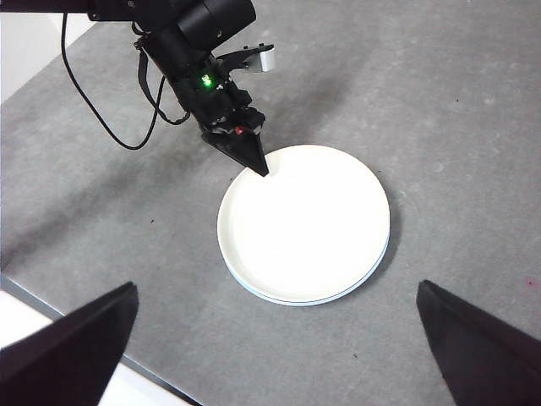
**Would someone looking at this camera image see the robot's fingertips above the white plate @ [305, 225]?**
No.

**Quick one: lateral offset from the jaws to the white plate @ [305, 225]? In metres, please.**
It comes to 0.035 m to the right.

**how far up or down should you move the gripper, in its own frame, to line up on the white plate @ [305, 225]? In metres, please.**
Shift 0.125 m down.

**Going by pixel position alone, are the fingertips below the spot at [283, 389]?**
No.

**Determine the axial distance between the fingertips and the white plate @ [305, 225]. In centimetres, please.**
Looks like 32.3 cm.

